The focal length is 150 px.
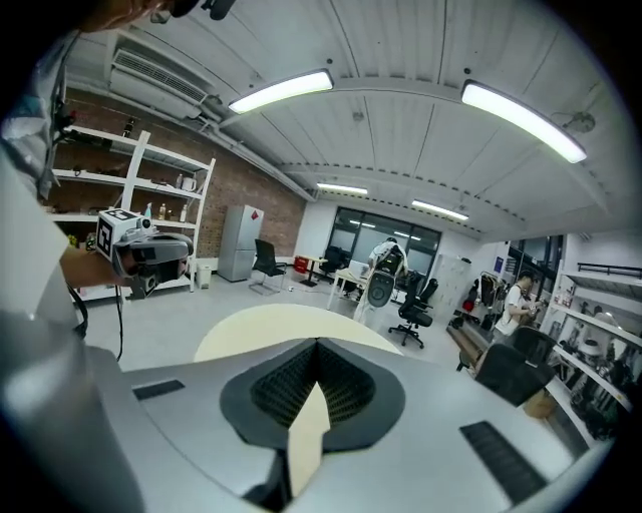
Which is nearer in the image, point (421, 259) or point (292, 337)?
point (292, 337)

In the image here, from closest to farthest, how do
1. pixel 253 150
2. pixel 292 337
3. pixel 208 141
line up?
1. pixel 292 337
2. pixel 208 141
3. pixel 253 150

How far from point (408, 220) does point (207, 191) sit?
5.32 m

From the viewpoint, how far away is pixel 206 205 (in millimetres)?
2354

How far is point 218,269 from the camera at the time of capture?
290.3cm

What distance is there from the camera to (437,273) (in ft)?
11.82

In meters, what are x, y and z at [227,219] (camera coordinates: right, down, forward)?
(-1.790, -0.872, 2.704)

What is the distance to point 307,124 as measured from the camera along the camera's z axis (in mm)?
1854

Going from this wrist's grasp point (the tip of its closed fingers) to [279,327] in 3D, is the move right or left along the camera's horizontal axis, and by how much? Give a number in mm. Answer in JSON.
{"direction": "left", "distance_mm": 192}

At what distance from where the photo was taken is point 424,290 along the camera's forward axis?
135.83 inches

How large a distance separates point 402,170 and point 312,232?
3.65 m

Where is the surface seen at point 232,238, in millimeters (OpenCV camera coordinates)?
(-1630, -475, 2673)

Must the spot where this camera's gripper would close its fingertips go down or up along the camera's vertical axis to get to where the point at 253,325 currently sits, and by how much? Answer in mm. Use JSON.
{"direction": "down", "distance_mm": 256}

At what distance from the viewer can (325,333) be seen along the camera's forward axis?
81.9 centimetres

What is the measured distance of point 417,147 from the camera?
1.63 metres

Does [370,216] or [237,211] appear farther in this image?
[370,216]

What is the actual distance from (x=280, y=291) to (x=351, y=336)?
2.54m

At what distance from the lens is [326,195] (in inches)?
204.97

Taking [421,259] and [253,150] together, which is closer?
[253,150]

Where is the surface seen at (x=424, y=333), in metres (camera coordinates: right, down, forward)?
(2.333, 1.511, 2.733)

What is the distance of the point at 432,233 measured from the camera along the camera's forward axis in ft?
13.71

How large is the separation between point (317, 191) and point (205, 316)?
490.5 centimetres

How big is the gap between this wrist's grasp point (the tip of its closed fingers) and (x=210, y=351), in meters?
0.59

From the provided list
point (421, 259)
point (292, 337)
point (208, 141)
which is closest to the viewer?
point (292, 337)

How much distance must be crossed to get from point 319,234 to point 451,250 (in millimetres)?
4432

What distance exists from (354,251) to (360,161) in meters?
3.09

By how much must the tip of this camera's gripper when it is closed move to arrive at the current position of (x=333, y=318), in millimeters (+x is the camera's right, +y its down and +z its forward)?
(118, 323, 905)
